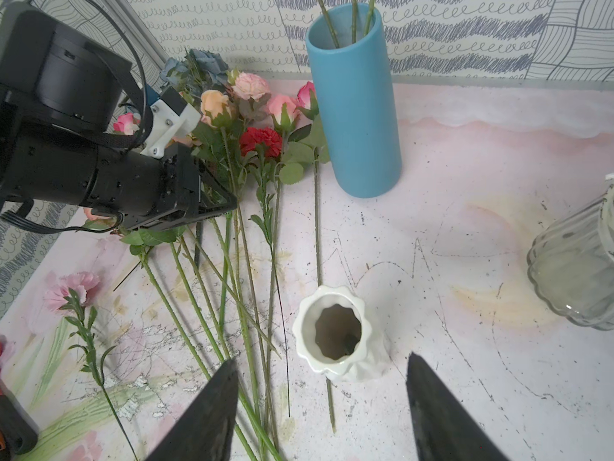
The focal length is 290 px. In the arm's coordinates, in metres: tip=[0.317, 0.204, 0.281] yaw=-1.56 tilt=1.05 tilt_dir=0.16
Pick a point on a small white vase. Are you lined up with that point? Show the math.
Small white vase: pixel (349, 363)
Spot straight below the gripper: (379, 395)
Offset right in the image ~ -0.004 m
Offset up in the image ~ 0.012 m
Image right, in the arm's axes = (cos(yaw), sin(yaw)) = (cos(-1.56), sin(-1.56)) = (0.011, -1.000)
Image up, in the arm's axes = (-sin(yaw), cos(yaw)) = (1.000, 0.011)
Move = offset right * image right + offset up * image up = -0.004 * (0.011, -1.000) + 0.012 * (1.000, 0.011) = (0.012, 0.004) m
Goal = tip + move = (0.317, 0.204) + (0.012, 0.004) = (0.329, 0.208) m
Length of the move = sqrt(0.012**2 + 0.004**2) = 0.013 m
Lined up (within 0.02 m)? 0.013 < 0.02, so yes
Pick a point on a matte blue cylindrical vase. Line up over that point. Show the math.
Matte blue cylindrical vase: pixel (349, 70)
Spot straight below the gripper: (379, 395)
Offset right in the image ~ 0.012 m, ignoring height (the point only appears left of the landing spot because of the viewpoint)
Offset up in the image ~ 0.229 m
Image right, in the arm's axes = (cos(yaw), sin(yaw)) = (cos(-1.56), sin(-1.56)) = (0.011, -1.000)
Image up, in the arm's axes = (-sin(yaw), cos(yaw)) = (1.000, 0.011)
Move = offset right * image right + offset up * image up = 0.012 * (0.011, -1.000) + 0.229 * (1.000, 0.011) = (0.229, -0.009) m
Goal = tip + move = (0.317, 0.204) + (0.229, -0.009) = (0.546, 0.195) m
Length of the move = sqrt(0.229**2 + (-0.009)**2) = 0.229 m
Lined up already (within 0.02 m)? 0.229 >= 0.02, so no
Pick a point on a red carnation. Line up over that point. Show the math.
Red carnation: pixel (255, 136)
Spot straight below the gripper: (379, 395)
Offset right in the image ~ -0.153 m
Offset up in the image ~ 0.325 m
Image right, in the arm's axes = (cos(yaw), sin(yaw)) = (cos(-1.56), sin(-1.56)) = (0.011, -1.000)
Image up, in the arm's axes = (-sin(yaw), cos(yaw)) = (1.000, 0.011)
Move = offset right * image right + offset up * image up = -0.153 * (0.011, -1.000) + 0.325 * (1.000, 0.011) = (0.323, 0.157) m
Goal = tip + move = (0.317, 0.204) + (0.323, 0.157) = (0.640, 0.361) m
Length of the move = sqrt(0.323**2 + 0.157**2) = 0.359 m
Lined up already (within 0.02 m)? 0.359 >= 0.02, so no
